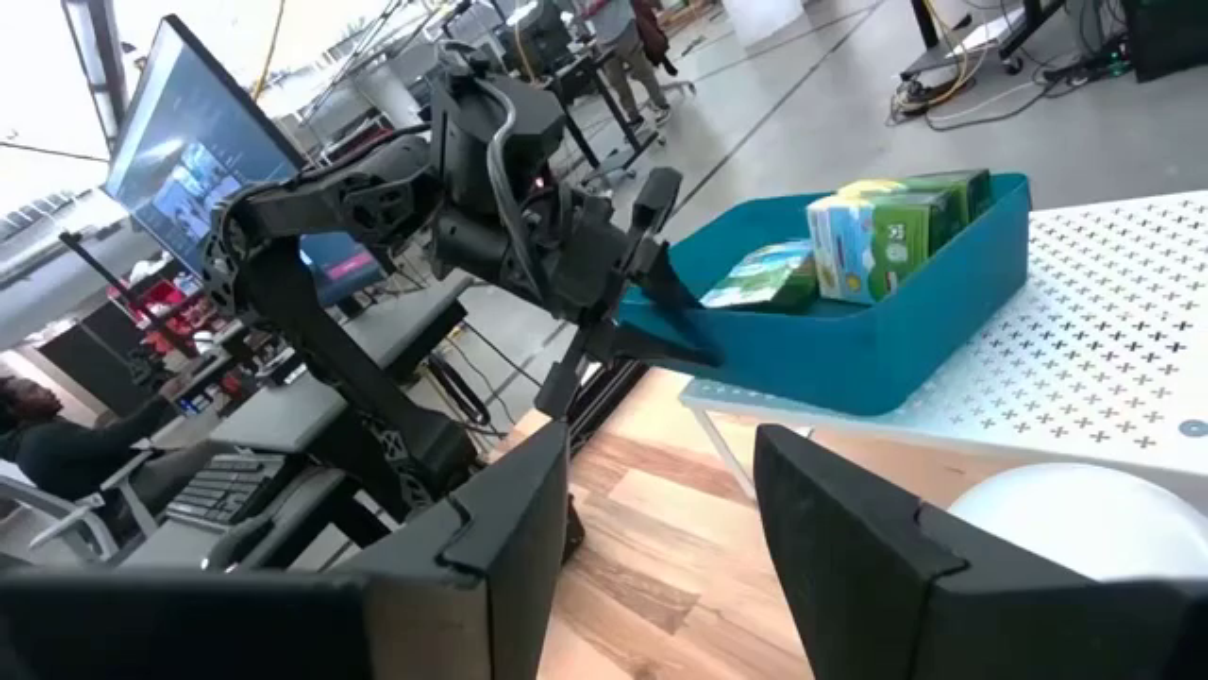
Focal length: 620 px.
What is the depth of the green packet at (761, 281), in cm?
52.7
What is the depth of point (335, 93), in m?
4.850
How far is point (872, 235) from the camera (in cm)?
41.0
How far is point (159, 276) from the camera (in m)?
4.225
